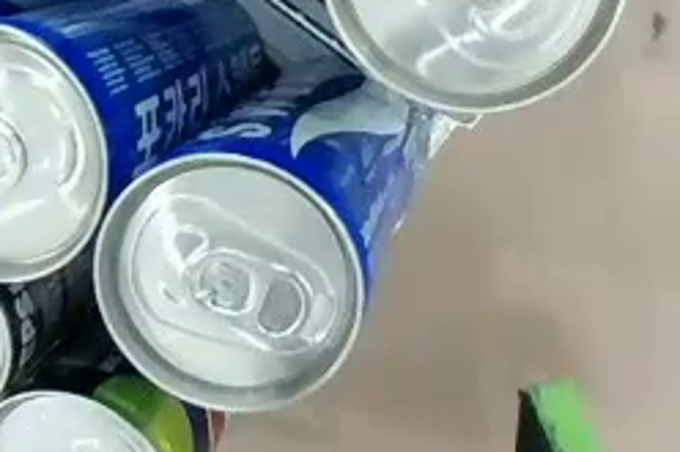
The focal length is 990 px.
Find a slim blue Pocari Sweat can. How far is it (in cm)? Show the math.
Location: (237, 258)
Edge pixels: (137, 179), (374, 280)
Size in pixels = √((374 − 137)² + (280 − 179)²) = 258 px
True size ≈ 4.7 cm
Depth = focal length × true size / size in pixels = 990 × 4.7 / 258 = 18.0 cm
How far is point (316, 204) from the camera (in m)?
0.17
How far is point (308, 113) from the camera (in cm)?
21.7
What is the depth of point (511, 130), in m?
0.30
